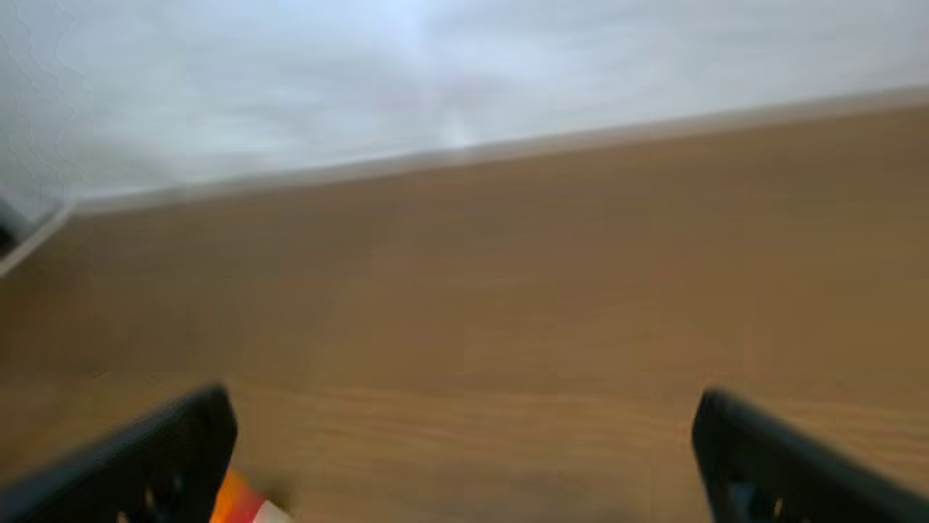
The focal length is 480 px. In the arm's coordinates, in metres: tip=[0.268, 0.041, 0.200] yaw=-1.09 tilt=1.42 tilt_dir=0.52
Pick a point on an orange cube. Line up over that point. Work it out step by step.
Orange cube: pixel (240, 499)
Where the gripper would land: below the picture
Gap right in the picture ≈ -0.190 m
Gap up in the picture ≈ 0.082 m
Picture right, in the arm's axes = (cos(yaw), sin(yaw)) = (cos(-1.09), sin(-1.09)) = (0.462, -0.887)
Picture up, in the arm's axes = (-sin(yaw), cos(yaw)) = (0.887, 0.462)
Move = gap right * picture right + gap up * picture up = -0.190 * (0.462, -0.887) + 0.082 * (0.887, 0.462) = (-0.015, 0.206) m
Target = tip + move = (0.268, 0.041) + (-0.015, 0.206) = (0.253, 0.247) m
Length of the move = sqrt((-0.015)^2 + 0.206^2) = 0.207 m
Already lined up (within 0.02 m)? 0.207 >= 0.02, so no
